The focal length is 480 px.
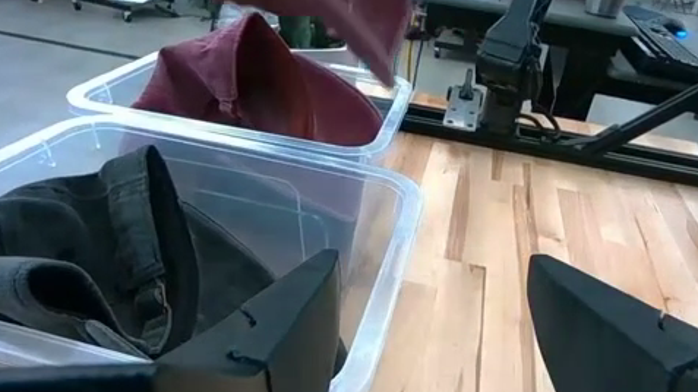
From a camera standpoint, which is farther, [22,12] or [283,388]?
[22,12]

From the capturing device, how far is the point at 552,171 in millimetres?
646

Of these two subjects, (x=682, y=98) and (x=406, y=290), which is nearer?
(x=406, y=290)

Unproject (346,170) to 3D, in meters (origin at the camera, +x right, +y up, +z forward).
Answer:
(-0.001, 0.017, 0.321)

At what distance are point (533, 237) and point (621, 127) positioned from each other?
0.874ft

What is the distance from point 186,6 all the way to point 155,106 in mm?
4588

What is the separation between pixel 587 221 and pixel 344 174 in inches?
14.58

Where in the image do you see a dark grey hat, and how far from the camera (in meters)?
(87,252), 0.326 meters

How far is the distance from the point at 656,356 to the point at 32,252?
0.33 m

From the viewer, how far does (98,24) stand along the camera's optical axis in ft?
12.91

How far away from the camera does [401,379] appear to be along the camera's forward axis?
0.35m

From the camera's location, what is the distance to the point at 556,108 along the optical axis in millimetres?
986

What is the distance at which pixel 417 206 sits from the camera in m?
0.29

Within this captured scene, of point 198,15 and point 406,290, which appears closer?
point 406,290

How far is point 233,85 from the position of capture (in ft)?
1.18

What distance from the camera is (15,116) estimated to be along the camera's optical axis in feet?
8.41

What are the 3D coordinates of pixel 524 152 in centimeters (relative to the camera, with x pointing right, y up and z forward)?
(26.4, 6.5, 68.9)

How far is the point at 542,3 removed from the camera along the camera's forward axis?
63.0cm
